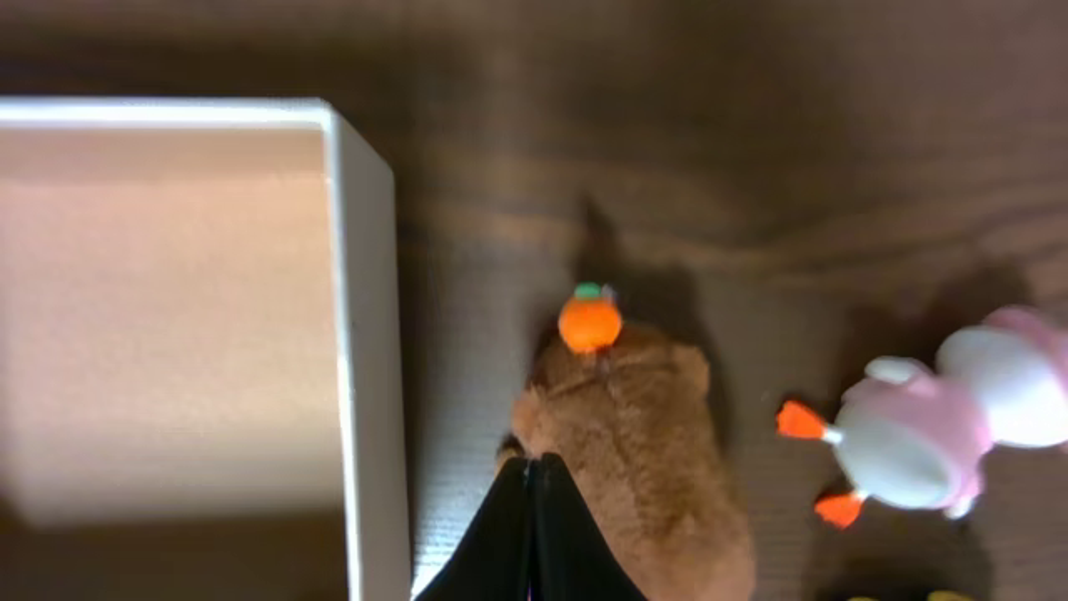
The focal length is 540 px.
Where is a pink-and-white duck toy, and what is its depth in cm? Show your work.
Pixel: (921, 423)
Endpoints: (911, 358), (977, 495)
Apparent size = √((977 - 911)² + (495 - 358)²) = 152 px
True size ≈ 5.9 cm
Depth = focal length × true size / apparent size = 540 × 5.9 / 152 = 21.0 cm
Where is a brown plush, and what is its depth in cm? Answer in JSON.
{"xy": [609, 409], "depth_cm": 17.6}
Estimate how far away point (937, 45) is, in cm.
24.3
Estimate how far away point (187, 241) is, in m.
0.216
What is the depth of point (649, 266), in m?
0.237
